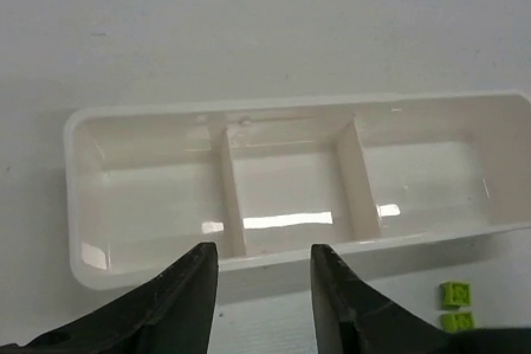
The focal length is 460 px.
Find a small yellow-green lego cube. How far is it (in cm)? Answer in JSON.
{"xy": [448, 320], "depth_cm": 32.1}
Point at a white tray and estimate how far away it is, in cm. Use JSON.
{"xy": [267, 179], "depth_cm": 32.4}
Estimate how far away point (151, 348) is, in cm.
7.9
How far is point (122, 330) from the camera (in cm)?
7.9
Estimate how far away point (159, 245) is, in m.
0.293
